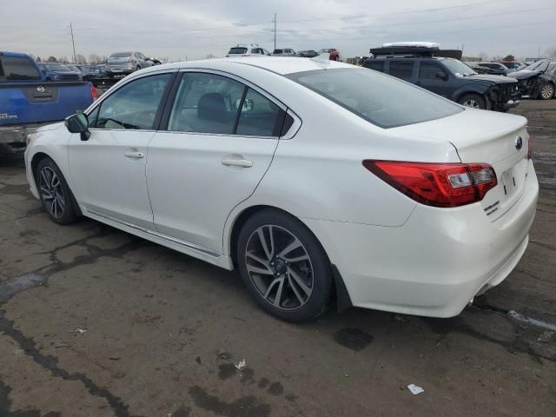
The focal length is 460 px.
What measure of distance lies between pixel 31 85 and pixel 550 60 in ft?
70.5

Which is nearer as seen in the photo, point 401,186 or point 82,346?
point 401,186

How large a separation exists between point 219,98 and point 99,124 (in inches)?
58.5

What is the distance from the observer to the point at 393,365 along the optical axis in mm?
2652

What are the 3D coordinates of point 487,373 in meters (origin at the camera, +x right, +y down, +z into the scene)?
(1.15, 0.90, 2.54)

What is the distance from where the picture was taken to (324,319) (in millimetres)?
3115

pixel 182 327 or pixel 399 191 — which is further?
pixel 182 327

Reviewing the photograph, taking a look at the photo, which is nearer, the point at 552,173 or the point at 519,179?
the point at 519,179

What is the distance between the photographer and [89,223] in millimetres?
5070

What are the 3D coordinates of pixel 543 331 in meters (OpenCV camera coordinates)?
(1.65, 0.77, 2.89)

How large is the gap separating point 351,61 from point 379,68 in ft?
72.4

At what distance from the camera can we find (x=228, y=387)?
2.51 metres

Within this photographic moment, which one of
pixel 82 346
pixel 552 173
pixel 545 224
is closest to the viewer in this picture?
pixel 82 346

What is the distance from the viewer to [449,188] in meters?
2.29

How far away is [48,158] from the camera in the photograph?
483 centimetres

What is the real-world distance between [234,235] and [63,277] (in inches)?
64.0

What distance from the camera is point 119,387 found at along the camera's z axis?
252cm

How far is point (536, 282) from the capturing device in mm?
3500

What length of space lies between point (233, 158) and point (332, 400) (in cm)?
156

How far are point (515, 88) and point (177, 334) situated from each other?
1374cm

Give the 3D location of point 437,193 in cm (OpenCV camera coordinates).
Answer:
(79, -7, 229)

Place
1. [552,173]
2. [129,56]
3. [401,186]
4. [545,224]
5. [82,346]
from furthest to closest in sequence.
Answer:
1. [129,56]
2. [552,173]
3. [545,224]
4. [82,346]
5. [401,186]

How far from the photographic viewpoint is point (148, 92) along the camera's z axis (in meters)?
3.79
